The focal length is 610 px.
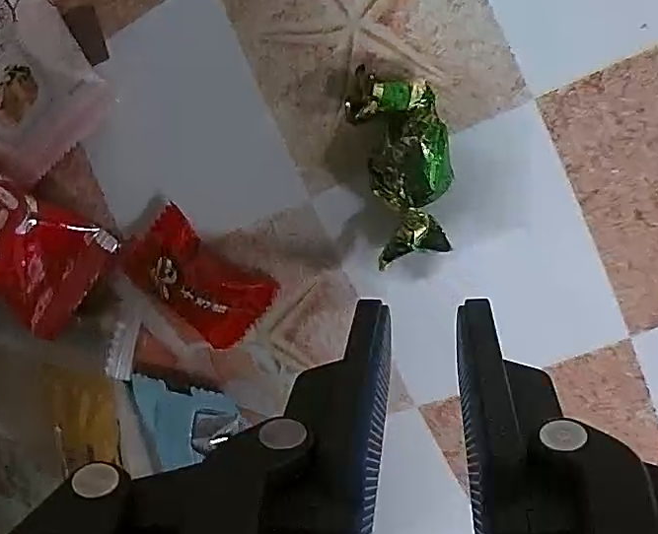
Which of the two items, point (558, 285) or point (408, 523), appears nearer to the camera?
point (558, 285)

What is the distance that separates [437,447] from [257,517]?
11.4 cm

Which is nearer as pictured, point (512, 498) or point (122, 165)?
point (512, 498)

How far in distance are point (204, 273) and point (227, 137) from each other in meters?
0.040

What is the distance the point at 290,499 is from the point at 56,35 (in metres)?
0.148

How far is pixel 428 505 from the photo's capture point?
18.3 cm

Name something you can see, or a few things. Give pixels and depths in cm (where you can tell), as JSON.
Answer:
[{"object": "Crispy Cranberry bag", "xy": [6, 49]}, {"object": "green foil candy", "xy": [404, 153]}, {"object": "small red packet", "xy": [198, 276], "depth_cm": 17.5}]

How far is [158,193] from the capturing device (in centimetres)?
17.3

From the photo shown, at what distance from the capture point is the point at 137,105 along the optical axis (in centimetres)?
16.5

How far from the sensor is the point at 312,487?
8.1cm

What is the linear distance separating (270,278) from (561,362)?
8.2 cm

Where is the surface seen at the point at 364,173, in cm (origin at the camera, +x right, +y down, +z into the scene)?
(0.9, -2.3, 15.1)

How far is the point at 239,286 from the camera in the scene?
0.563 feet

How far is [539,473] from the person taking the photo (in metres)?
0.078

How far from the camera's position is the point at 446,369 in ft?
0.540

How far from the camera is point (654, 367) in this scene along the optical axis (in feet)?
0.481

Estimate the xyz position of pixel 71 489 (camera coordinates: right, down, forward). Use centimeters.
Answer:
(-3.6, 3.2, 7.6)

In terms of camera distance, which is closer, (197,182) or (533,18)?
(533,18)
